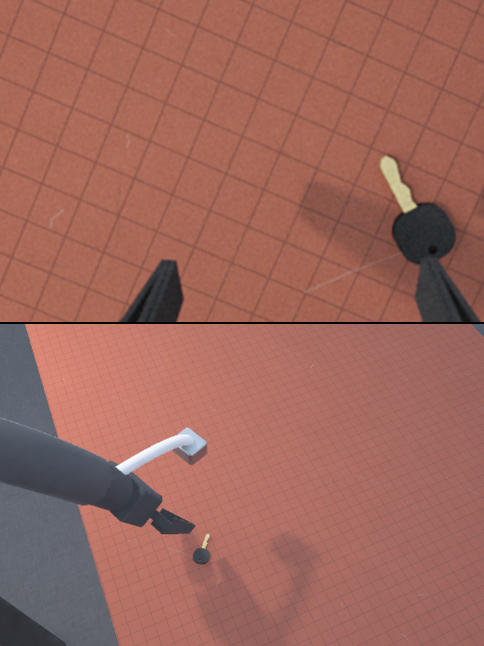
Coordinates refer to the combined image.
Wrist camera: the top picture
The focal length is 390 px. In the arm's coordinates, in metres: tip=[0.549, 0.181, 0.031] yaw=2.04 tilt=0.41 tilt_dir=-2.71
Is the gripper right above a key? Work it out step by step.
Key: pixel (418, 221)
Spot straight below the gripper: (297, 220)
Error right in the picture ≈ 0.052 m
Error up in the picture ≈ 0.001 m
Picture right, in the arm's axes = (cos(yaw), sin(yaw)) = (cos(2.04), sin(2.04)) = (-0.452, 0.892)
Picture up, in the arm's axes = (-sin(yaw), cos(yaw)) = (-0.892, -0.452)
Move = error right × picture right + error up × picture up = 0.052 × (-0.452, 0.892) + 0.001 × (-0.892, -0.452) = (-0.024, 0.046) m
New position = tip + move = (0.549, 0.181) + (-0.024, 0.046) = (0.525, 0.227) m
Length of the move = √((-0.024)² + 0.046²) = 0.052 m
Lined up (within 0.02 m)? 0.052 ≥ 0.02, so no
